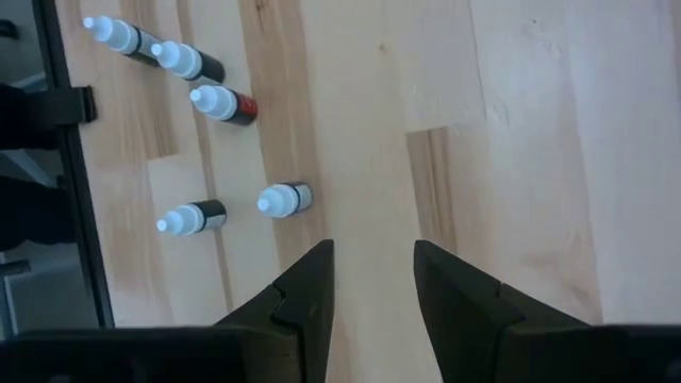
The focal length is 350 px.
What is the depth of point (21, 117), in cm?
25.0
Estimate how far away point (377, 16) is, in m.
0.196
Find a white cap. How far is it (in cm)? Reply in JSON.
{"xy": [214, 99], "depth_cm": 17.9}
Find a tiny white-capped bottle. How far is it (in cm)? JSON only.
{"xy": [284, 198], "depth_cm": 17.7}
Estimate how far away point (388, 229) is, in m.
0.203
